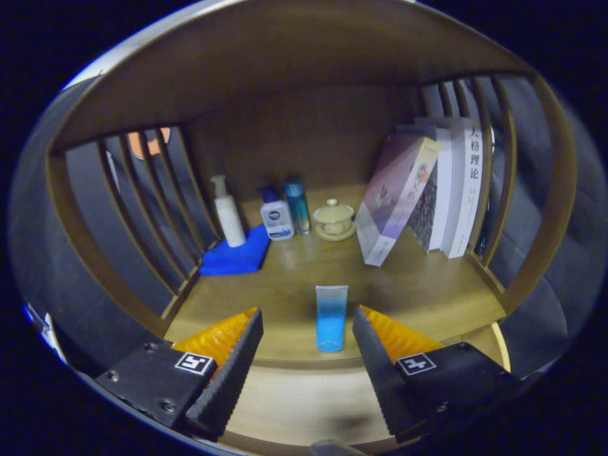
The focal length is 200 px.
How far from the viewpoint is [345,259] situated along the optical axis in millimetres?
340

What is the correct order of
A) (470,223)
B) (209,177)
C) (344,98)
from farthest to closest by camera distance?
(209,177) > (344,98) > (470,223)

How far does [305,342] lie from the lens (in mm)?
206

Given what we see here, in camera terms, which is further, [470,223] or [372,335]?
[470,223]

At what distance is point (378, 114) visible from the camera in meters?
0.34

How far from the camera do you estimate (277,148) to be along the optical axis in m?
0.39

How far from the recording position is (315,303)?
0.27 metres

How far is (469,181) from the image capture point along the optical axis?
0.665 feet

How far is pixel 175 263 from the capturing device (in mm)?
322

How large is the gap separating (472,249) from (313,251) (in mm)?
293

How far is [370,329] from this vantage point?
0.348 feet

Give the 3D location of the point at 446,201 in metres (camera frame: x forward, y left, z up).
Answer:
(0.247, -0.211, 0.047)

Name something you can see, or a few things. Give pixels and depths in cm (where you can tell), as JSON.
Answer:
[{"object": "blue tube", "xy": [331, 317]}, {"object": "white pump bottle", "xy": [229, 213], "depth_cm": 42.7}, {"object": "wooden countertop", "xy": [281, 297], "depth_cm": 28.6}, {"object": "blue cloth", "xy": [236, 256], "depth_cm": 36.8}, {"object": "lidded cup", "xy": [335, 218], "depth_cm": 36.8}, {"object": "small bottle", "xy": [277, 215], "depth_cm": 41.1}]

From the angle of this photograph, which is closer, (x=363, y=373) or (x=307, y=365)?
(x=363, y=373)

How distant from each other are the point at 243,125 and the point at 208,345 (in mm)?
433

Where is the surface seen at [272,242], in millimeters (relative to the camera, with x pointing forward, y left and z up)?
(441, 70, -37)

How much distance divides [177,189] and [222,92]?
0.24 meters

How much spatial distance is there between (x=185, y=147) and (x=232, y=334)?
457 millimetres
